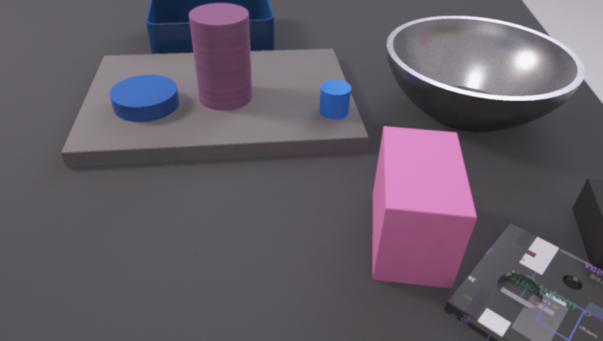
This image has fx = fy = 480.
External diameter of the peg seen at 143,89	4.9 cm
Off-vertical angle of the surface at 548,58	20°
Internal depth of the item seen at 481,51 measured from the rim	4.8 cm
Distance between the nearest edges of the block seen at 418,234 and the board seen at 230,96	4.7 cm
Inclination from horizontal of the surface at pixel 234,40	90°
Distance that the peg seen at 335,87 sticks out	2.1 cm
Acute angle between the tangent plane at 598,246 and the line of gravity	0°
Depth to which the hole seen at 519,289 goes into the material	0.4 cm
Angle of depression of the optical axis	39°
